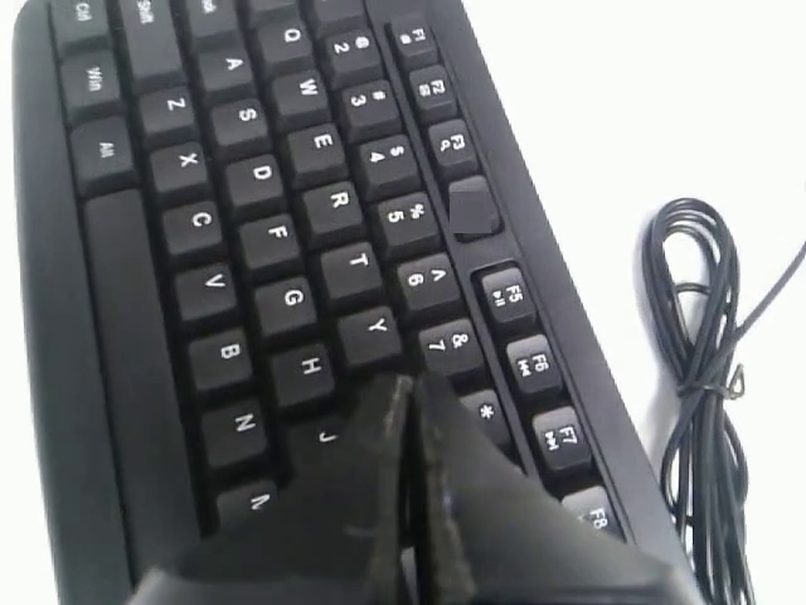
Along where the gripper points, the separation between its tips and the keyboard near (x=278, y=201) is seven centimetres.
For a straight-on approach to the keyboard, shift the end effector three centimetres to the left and three centimetres up.
